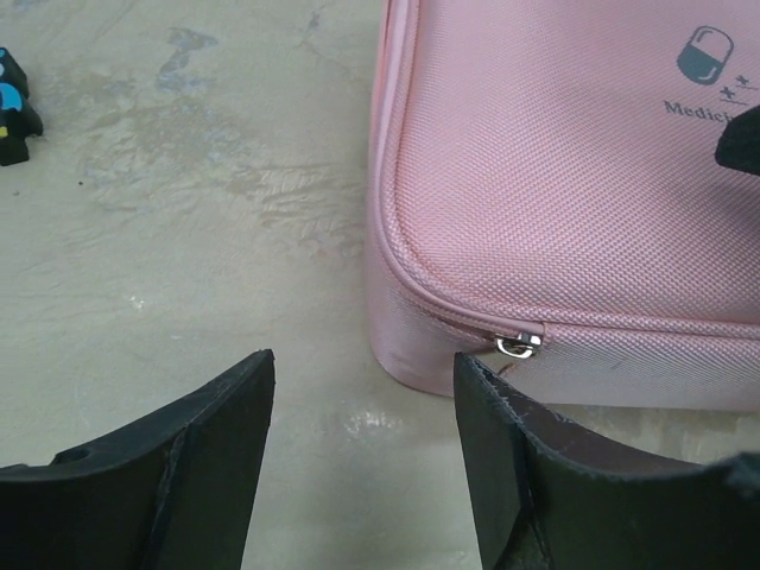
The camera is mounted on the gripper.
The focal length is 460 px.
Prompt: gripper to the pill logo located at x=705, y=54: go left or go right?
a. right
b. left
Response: a

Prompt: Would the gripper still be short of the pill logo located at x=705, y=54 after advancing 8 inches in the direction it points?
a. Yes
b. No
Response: b

